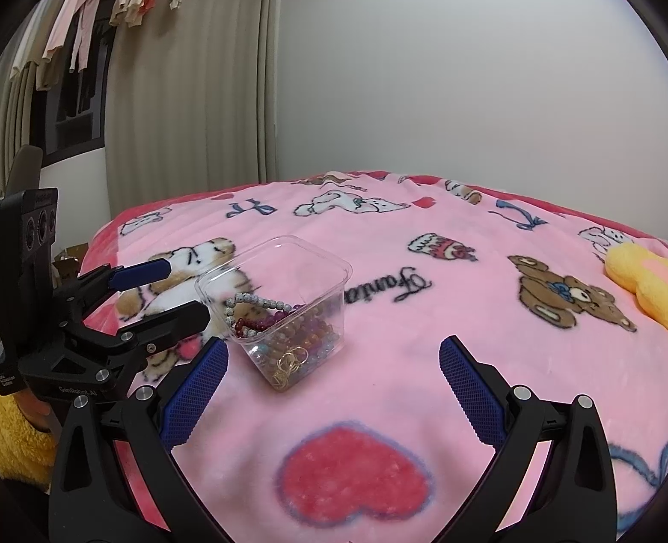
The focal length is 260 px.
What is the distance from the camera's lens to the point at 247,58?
1475 millimetres

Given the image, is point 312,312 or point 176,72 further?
point 176,72

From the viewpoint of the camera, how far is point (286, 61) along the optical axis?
162.5 centimetres

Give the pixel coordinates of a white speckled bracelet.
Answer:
(258, 301)

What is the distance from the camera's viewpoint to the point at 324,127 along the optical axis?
1646 mm

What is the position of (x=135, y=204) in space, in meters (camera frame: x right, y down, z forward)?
(-1.390, -0.456, 1.409)

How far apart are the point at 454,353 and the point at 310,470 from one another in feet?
0.35

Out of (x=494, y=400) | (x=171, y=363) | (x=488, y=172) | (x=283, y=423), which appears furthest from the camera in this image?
(x=488, y=172)

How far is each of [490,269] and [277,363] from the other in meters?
0.30

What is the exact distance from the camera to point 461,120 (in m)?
1.01

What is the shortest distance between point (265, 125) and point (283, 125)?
15.6 cm

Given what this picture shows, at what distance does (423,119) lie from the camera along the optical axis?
1.14 metres

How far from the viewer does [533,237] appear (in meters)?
0.44

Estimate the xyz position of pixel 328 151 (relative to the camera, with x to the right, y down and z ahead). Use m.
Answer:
(-0.042, -0.835, 1.705)

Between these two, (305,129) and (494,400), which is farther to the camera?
(305,129)

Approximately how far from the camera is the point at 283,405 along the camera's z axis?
164 mm

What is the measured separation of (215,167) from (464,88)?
5.707 ft

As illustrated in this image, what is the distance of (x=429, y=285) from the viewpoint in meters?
0.29
